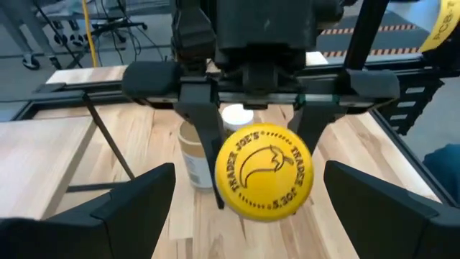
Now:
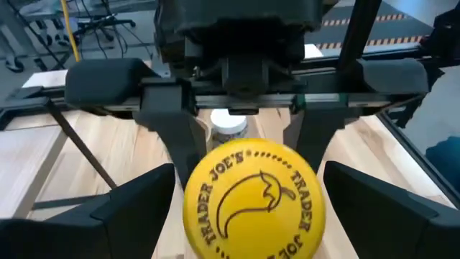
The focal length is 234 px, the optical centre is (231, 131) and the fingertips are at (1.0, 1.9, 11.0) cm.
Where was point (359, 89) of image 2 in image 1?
[348, 92]
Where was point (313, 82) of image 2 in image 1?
[312, 85]
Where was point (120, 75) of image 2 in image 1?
[166, 74]
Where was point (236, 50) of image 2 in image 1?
[254, 59]
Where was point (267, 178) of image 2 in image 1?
[274, 150]
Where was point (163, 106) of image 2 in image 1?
[196, 99]
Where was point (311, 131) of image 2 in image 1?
[308, 123]
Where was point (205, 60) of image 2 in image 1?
[229, 66]
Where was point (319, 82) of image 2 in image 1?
[317, 85]
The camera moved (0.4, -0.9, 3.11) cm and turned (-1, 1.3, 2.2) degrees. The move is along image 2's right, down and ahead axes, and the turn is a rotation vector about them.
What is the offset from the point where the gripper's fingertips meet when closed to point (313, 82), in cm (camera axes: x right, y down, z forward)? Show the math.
Same point in image 1: (312, 85)
Lens distortion: small
With the camera's turn undone = (312, 85) rotated by (1, -1.3, -2.2) degrees = (304, 78)
Parallax in x = 304 - 313 = -9 px, too small to triangulate
Depth ~ 13.0 cm
Right of the camera = (x - centre x) * depth / focal length = (313 - 231) * 13.0 / 234 = 4.6 cm
Down from the camera = (y - centre y) * depth / focal length = (82 - 131) * 13.0 / 234 = -2.7 cm
Offset = (right, down, depth) - fingertips = (4.6, -2.7, 13.0) - (1.0, 1.9, 11.0) = (3.6, -4.6, 2.0) cm
Between the fingers? no
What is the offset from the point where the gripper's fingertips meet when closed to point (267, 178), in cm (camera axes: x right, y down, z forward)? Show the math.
Same point in image 1: (274, 150)
Lens distortion: small
With the camera's turn undone = (274, 150) rotated by (1, -1.3, -2.2) degrees = (269, 144)
Parallax in y = 144 - 178 = -34 px
Pixels from centre = 144 - 131 = 13 px
Depth = (focal length * move down - pixels from centre * move ahead) / parallax = (234 * (-0.9) - 13 * 3.11) / (-34) = (-210.6 - 40.43) / (-34) = -251.03 / (-34) = 7.4 cm
Right of the camera = (x - centre x) * depth / focal length = (267 - 231) * 7.4 / 234 = 1.1 cm
Down from the camera = (y - centre y) * depth / focal length = (178 - 131) * 7.4 / 234 = 1.5 cm
Offset = (right, down, depth) - fingertips = (1.1, 1.5, 7.4) - (1.0, 1.9, 11.0) = (0.1, -0.4, -3.6) cm
Between the fingers? maybe
